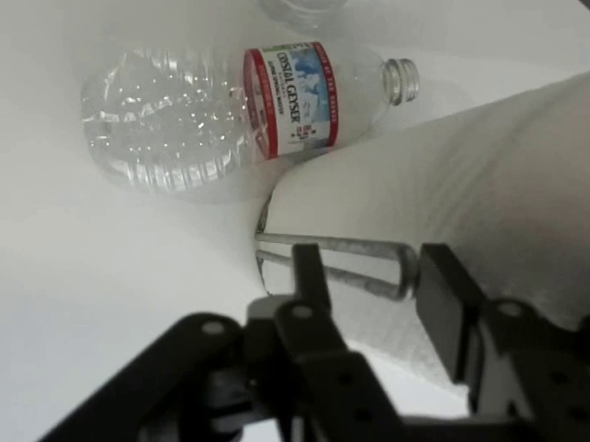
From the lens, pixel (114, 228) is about 0.369 metres away.
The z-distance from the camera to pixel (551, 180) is 0.145 metres.
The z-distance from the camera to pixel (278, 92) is 0.354 metres.
